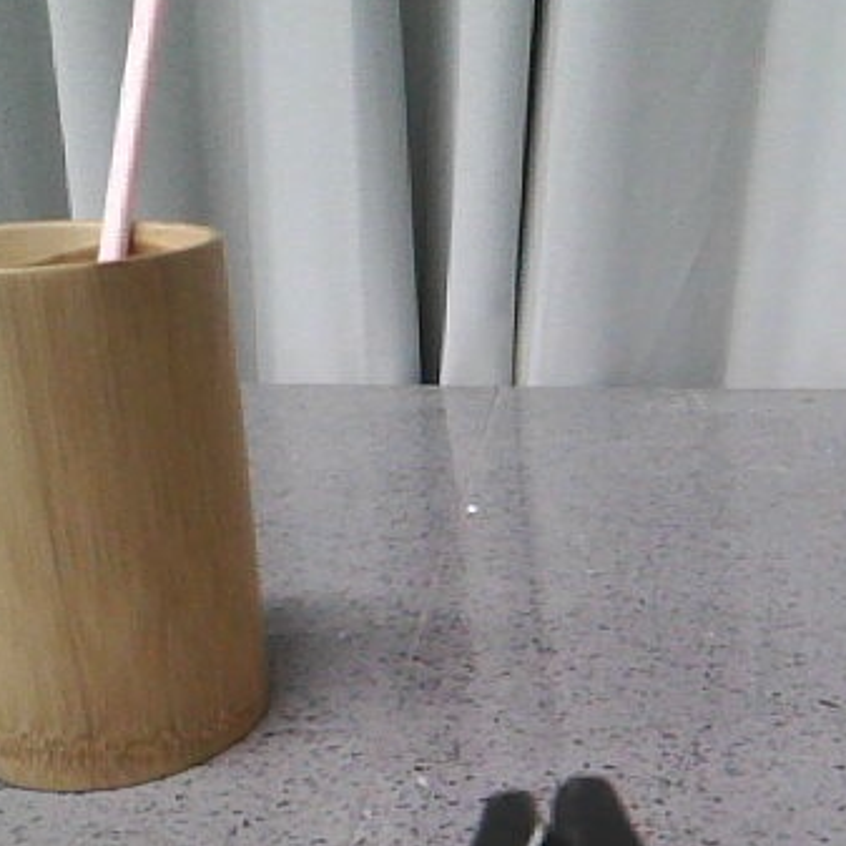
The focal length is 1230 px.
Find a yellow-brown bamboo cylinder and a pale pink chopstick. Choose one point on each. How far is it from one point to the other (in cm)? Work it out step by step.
Yellow-brown bamboo cylinder: pixel (66, 407), depth ~ 27.2 cm
Pale pink chopstick: pixel (124, 224), depth ~ 32.9 cm
Offset across the image ~ 5.5 cm
Depth offset = 32.9 - 27.2 = 5.7 cm
Distance = sqrt(offset across the image**2 + depth offset**2) = sqrt(5.5**2 + 5.7**2) = 7.9 cm
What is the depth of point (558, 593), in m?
0.422
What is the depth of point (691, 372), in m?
0.708
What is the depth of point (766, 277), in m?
0.683
